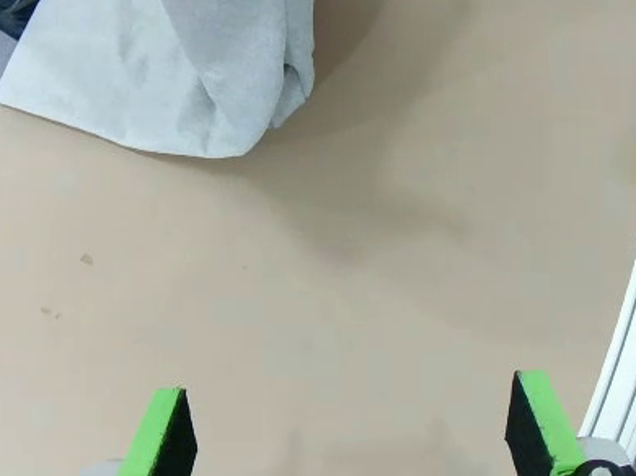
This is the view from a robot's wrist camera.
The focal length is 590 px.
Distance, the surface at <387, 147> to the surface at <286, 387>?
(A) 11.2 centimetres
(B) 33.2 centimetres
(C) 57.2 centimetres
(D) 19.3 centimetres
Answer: D
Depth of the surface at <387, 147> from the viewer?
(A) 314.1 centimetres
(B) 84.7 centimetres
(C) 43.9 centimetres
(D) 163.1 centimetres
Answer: C
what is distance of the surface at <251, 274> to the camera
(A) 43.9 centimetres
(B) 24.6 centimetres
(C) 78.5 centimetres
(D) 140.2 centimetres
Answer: A
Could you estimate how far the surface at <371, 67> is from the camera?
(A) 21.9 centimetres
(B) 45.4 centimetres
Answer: B
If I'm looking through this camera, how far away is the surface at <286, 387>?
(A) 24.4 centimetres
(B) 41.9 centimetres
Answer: B
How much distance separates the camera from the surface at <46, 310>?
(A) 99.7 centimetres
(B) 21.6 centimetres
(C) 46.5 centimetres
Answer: C
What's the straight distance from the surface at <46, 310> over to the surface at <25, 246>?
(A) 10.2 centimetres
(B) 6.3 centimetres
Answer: B
